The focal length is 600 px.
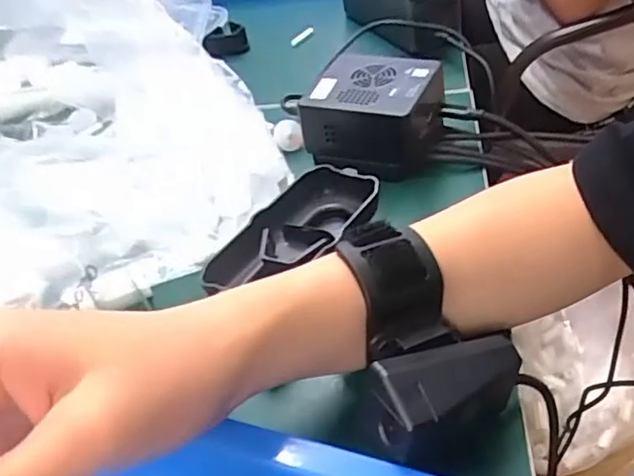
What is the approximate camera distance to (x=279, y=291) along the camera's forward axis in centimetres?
22.5

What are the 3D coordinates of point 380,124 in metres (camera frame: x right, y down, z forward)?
(0.041, -0.070, 0.382)

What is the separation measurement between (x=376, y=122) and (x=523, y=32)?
32.19 inches

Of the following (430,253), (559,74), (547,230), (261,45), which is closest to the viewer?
(430,253)

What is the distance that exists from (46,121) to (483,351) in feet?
1.369

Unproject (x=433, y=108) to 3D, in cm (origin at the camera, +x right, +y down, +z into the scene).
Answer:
(7.9, -8.6, 40.7)

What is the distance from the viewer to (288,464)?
21.6cm

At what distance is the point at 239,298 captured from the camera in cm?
22.2

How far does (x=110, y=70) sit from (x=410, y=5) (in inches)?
9.26

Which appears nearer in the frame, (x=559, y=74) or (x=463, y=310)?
(x=463, y=310)

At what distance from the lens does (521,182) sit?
0.955 feet

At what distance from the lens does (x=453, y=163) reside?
0.393m

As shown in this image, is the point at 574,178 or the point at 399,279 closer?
the point at 399,279

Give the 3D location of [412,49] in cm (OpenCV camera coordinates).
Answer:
(8.3, -15.8, 52.1)

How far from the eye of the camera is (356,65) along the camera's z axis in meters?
0.415

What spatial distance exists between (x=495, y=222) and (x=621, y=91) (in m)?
0.854

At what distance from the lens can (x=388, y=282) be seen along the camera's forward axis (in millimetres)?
232

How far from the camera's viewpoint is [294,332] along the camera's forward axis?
0.716 feet

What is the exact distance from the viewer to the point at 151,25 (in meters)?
0.438

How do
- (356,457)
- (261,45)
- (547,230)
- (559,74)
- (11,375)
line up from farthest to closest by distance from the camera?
1. (559,74)
2. (261,45)
3. (547,230)
4. (356,457)
5. (11,375)

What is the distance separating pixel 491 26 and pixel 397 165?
0.917m

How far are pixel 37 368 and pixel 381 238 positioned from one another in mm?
128

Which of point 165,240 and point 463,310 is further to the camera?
point 165,240
